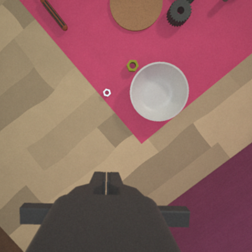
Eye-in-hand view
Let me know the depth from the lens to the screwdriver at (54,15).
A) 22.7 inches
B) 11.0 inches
B
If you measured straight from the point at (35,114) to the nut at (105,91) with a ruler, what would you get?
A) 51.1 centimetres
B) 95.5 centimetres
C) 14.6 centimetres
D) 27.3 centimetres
C
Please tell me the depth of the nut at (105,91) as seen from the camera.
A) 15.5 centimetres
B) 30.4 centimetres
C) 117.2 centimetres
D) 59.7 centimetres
B
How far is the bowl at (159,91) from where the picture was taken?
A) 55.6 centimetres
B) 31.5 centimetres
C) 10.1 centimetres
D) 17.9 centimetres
B
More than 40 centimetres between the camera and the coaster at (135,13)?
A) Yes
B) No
B
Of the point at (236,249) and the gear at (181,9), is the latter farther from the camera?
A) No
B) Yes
A
